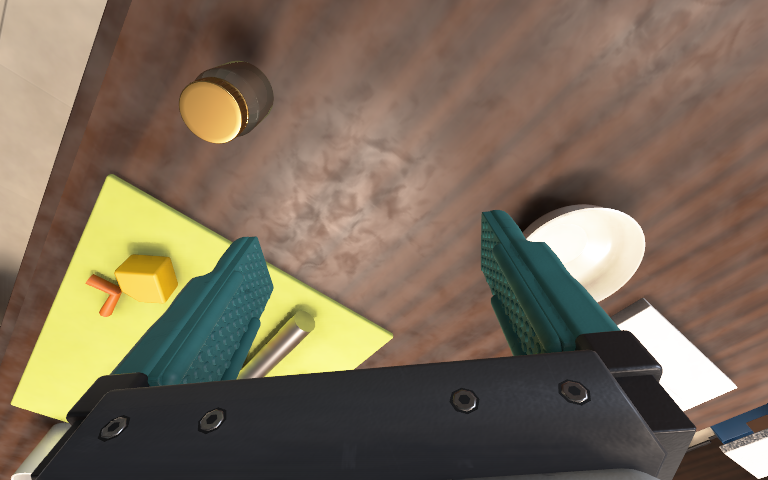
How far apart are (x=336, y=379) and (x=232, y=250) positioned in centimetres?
9.2

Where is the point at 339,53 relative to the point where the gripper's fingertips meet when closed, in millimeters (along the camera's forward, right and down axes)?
(190, -39, -190)

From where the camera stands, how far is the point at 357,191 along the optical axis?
427 mm

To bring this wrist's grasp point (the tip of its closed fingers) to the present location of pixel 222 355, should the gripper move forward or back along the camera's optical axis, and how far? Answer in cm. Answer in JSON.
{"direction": "back", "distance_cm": 4.2}

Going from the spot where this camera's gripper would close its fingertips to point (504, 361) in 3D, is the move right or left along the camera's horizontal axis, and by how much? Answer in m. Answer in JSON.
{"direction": "right", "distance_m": 0.027}

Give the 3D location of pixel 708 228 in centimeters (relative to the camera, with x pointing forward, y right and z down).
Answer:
(46.1, 43.1, -1.5)

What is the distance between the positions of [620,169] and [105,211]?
0.627 meters

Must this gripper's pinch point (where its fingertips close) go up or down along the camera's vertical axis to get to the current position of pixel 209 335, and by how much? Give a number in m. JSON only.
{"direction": "down", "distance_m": 0.024}

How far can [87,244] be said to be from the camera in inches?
17.89

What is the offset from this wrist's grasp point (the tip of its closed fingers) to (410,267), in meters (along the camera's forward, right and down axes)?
(0.340, 0.043, 0.034)

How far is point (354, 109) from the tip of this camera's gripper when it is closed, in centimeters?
26.5

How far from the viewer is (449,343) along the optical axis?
583mm

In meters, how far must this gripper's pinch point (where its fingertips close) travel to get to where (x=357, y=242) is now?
0.317

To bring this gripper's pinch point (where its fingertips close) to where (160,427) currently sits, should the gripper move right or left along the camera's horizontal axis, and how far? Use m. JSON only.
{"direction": "left", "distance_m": 0.033}

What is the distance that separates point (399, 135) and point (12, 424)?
97.2cm

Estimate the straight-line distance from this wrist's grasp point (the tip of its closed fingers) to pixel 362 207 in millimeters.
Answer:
290

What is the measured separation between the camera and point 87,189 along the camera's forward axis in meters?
0.422

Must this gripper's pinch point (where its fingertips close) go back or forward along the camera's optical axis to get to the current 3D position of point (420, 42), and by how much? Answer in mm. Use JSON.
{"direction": "forward", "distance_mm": 186}

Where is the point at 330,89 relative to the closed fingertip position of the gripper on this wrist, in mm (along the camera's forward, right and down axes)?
(209, -50, -162)

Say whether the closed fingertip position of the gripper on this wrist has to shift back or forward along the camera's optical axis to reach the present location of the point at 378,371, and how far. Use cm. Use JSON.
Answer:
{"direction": "back", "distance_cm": 8.8}
